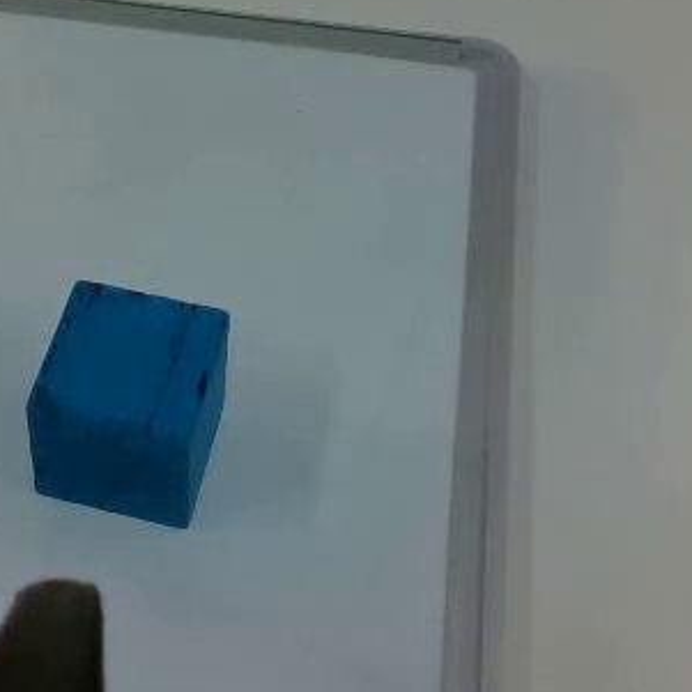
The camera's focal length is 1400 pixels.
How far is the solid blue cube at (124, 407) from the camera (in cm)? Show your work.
Actual size ≈ 6.5 cm
Edges: (101, 506), (151, 296)
Size in pixels = √((151 - 101)² + (506 - 296)²) = 216 px
Depth = focal length · actual size / size in pixels = 1400 · 6.5 / 216 = 42.1 cm
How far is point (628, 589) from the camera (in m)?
0.41
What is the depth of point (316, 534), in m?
0.42
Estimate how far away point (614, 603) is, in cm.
40.8
